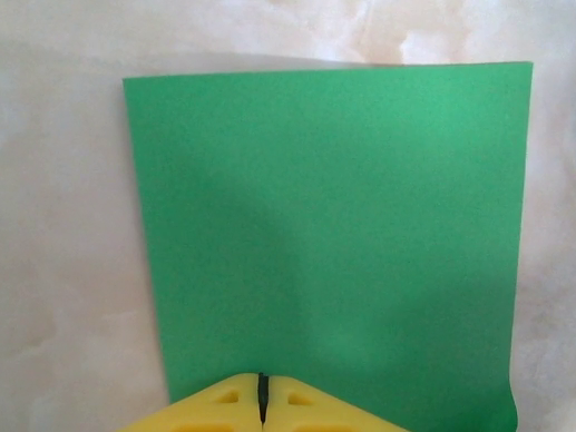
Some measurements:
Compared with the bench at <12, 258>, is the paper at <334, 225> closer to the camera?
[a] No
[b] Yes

a

